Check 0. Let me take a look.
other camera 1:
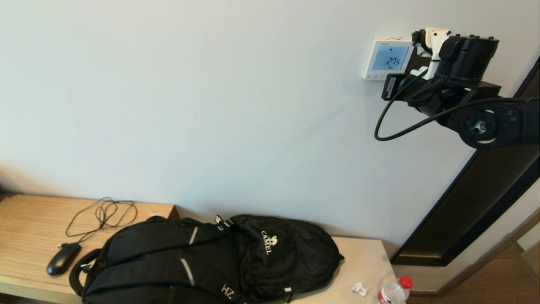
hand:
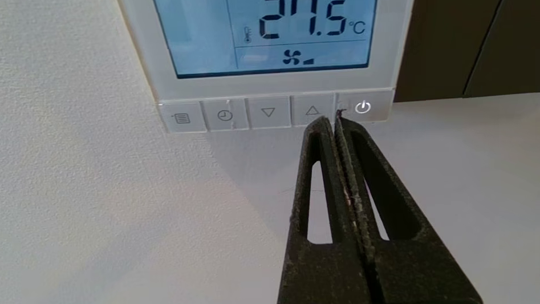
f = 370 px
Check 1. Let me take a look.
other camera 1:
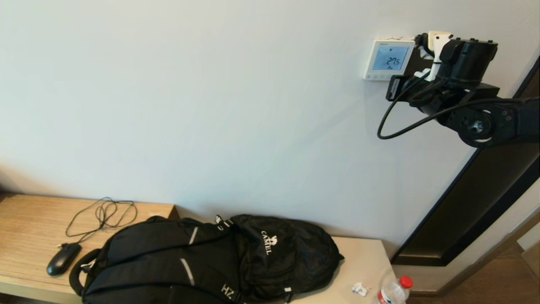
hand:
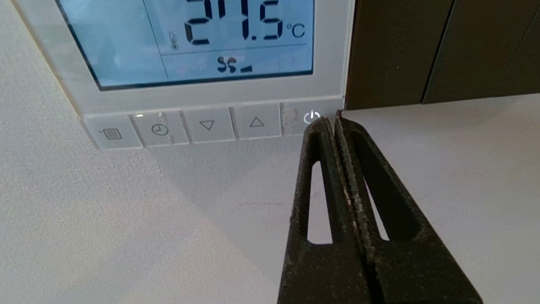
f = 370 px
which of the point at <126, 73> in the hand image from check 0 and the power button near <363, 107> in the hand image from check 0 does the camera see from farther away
I'd go with the point at <126, 73> in the hand image from check 0.
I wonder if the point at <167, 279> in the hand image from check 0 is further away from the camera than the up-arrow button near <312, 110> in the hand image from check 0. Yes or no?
yes
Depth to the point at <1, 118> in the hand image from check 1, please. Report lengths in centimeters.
It's roughly 14.7 centimetres from the lens.
